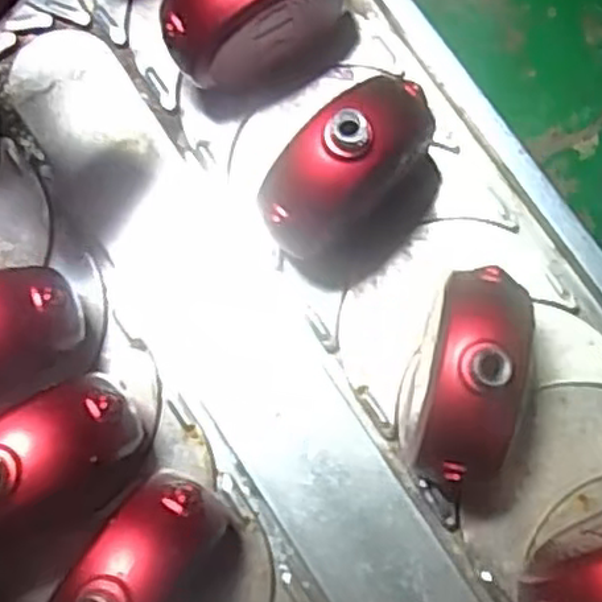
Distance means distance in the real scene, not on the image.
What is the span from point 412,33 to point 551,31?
77.1 centimetres

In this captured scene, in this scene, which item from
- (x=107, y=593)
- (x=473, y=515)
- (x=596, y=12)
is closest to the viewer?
(x=107, y=593)

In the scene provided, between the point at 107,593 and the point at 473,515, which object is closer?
the point at 107,593

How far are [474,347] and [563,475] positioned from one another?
186 mm

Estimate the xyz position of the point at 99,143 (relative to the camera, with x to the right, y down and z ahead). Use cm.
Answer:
(-15.4, -12.1, 65.0)

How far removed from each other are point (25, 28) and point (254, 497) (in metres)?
0.405

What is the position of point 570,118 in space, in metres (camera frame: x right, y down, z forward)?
(0.434, -0.294, 1.327)

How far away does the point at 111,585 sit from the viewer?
0.487 m

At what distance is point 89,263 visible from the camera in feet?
2.135

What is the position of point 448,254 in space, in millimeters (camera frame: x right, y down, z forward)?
(114, -37, 655)

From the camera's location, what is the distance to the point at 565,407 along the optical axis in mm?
639

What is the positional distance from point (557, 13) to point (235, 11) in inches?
38.25

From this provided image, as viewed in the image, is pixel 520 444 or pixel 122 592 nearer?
pixel 122 592

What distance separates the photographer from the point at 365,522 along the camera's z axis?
0.613 meters

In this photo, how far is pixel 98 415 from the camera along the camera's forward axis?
533mm

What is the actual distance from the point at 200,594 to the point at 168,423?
126 mm

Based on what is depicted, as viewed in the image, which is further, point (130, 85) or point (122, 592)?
point (130, 85)

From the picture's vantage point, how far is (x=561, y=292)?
63.9cm

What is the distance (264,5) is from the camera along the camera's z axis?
1.756 ft

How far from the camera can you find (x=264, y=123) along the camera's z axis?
65.7 cm

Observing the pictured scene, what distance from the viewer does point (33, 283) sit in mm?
547

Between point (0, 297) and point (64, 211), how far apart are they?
0.133 m

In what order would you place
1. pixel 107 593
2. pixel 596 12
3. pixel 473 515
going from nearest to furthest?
pixel 107 593
pixel 473 515
pixel 596 12
